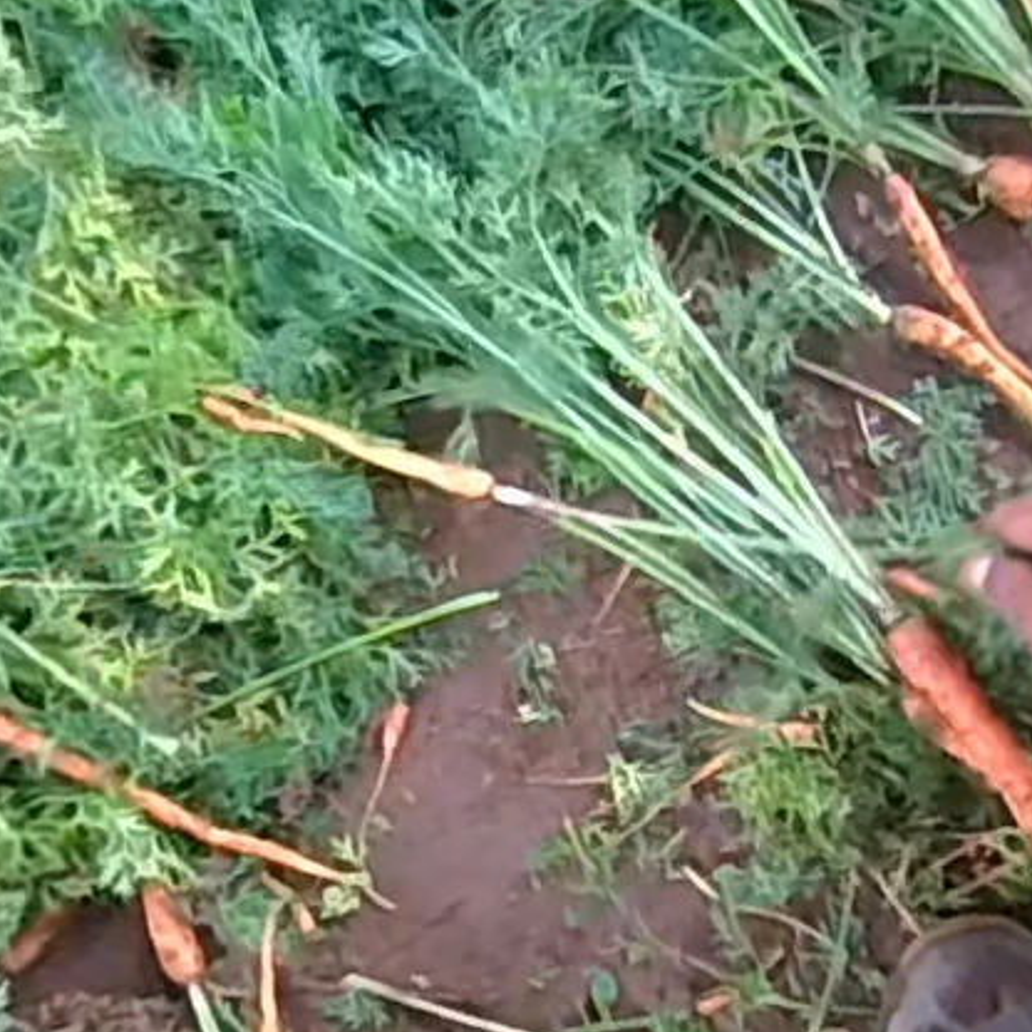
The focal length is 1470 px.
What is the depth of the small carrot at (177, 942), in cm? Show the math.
Edges: (153, 883), (190, 986)
Real size ~ 4.8 cm
Size in pixels = sqrt((190 - 153)**2 + (986 - 883)**2) = 109 px
Distance from the camera = focal length * real size / size in pixels = 1470 * 4.8 / 109 = 64.7 cm
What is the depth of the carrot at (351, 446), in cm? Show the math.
Edges: (201, 397), (492, 493)
Real size ~ 13.4 cm
Size in pixels = sqrt((492 - 201)**2 + (493 - 397)**2) = 306 px
Distance from the camera = focal length * real size / size in pixels = 1470 * 13.4 / 306 = 64.4 cm
